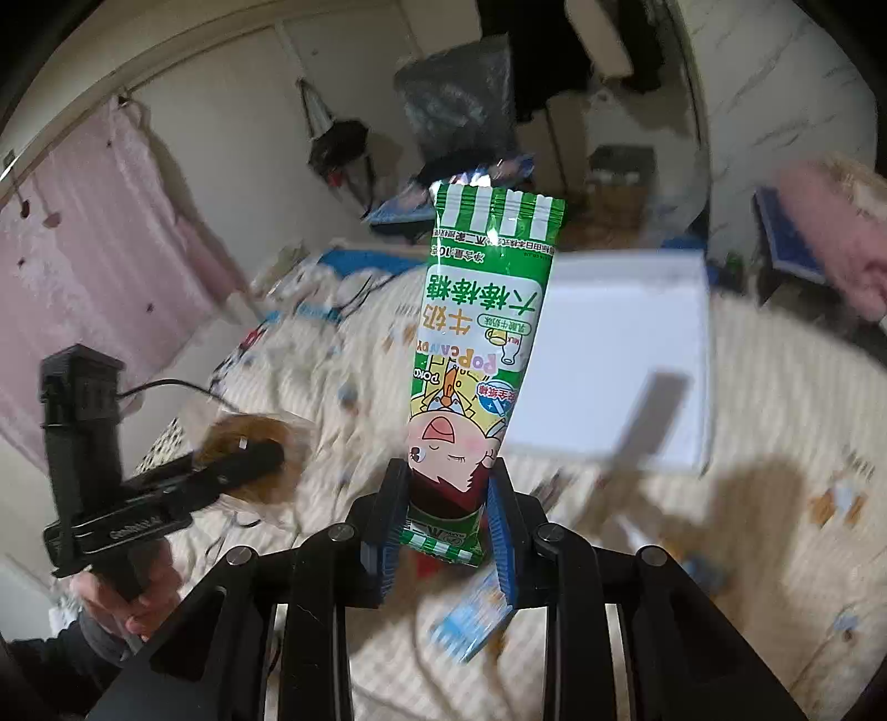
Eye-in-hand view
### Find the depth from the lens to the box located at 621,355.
258 millimeters

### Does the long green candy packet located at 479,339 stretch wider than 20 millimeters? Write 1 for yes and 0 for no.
1

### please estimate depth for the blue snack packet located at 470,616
216 millimeters

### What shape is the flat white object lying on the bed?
It is rectangular.

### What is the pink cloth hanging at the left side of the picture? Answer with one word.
Curtain

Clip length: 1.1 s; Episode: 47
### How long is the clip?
1.1 s

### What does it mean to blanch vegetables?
Boil them briefly, then cool them quickly

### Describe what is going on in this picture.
A black gripper holds up a green and white wrapper with a cartoon face on it, above a bed with a cream patterned cover. A white rectangular object lies on the bed, and another black gripper is held by a hand on the left. The room behind is cluttered, with a pink curtain and a chair.

